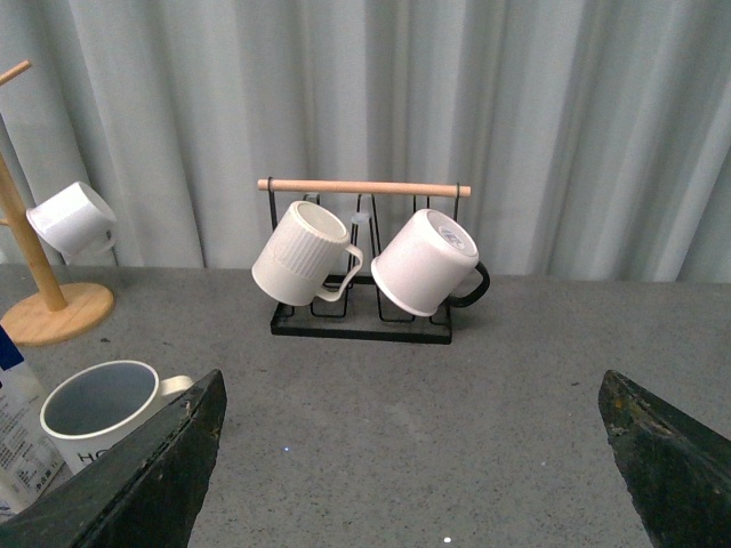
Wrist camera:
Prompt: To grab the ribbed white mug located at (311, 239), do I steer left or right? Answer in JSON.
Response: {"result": "left"}

